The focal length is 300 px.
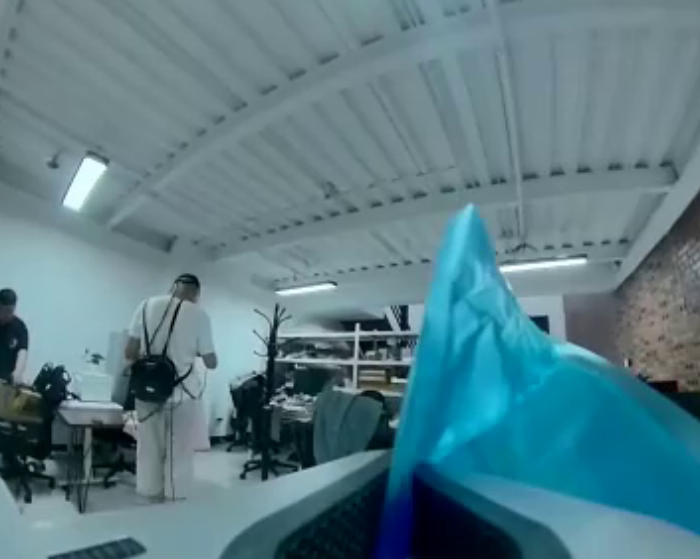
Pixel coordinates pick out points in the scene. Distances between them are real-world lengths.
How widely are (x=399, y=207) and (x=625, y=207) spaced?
2253mm

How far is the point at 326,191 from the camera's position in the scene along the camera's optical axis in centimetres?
284.3

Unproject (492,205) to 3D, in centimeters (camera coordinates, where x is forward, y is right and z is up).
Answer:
(233.7, 119.5, 65.9)

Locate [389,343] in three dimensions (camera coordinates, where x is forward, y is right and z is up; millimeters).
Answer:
(4246, 565, -939)

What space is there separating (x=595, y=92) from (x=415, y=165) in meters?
1.398

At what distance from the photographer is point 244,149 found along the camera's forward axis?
2.368m

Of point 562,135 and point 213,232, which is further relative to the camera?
point 213,232

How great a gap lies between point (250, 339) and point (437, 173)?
3.744m

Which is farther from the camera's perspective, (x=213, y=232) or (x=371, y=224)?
(x=213, y=232)

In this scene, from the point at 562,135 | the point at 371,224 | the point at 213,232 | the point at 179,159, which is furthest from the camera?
the point at 213,232

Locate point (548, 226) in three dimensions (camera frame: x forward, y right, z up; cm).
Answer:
(279.1, 212.2, 61.8)

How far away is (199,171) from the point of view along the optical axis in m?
2.678

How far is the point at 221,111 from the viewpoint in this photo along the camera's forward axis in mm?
1979

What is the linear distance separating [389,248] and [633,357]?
3.287 metres

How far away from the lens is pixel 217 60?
157.8 cm

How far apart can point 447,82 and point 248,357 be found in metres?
4.444

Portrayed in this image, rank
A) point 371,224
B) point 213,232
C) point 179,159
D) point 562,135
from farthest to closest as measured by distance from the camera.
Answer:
point 213,232
point 371,224
point 179,159
point 562,135

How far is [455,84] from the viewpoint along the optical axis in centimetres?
155.1

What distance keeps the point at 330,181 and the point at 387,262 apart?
193.9 cm

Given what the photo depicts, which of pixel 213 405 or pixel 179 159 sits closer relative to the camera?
pixel 179 159

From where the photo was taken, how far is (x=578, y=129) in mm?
1579

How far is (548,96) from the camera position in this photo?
1429mm

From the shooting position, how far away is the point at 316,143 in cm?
224.2
